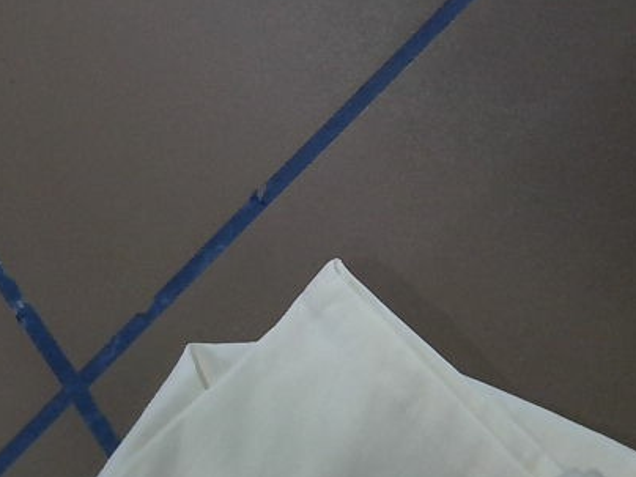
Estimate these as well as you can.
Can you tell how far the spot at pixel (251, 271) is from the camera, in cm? 34.7
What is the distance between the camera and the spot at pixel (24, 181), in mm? 416
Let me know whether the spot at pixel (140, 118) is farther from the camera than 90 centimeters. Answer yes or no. No.
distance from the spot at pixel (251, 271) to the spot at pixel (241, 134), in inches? 3.0
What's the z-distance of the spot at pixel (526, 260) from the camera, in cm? 30.5
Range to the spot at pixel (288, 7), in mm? 393
